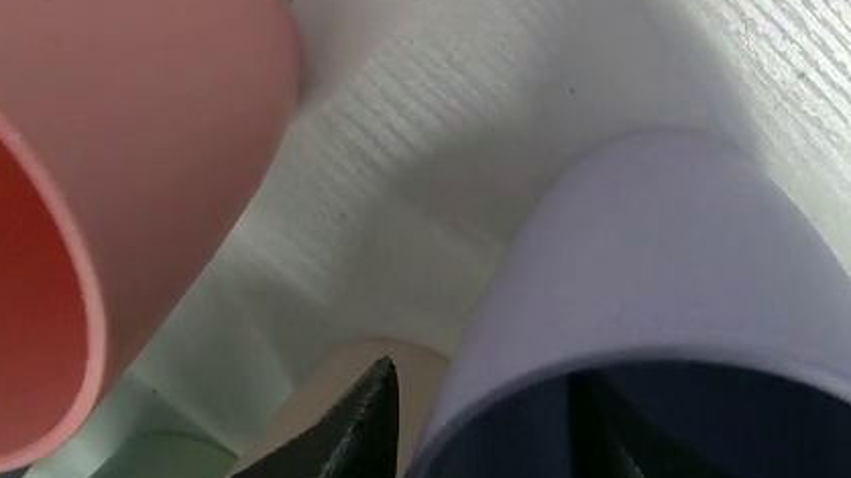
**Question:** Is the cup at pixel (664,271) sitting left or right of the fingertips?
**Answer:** right

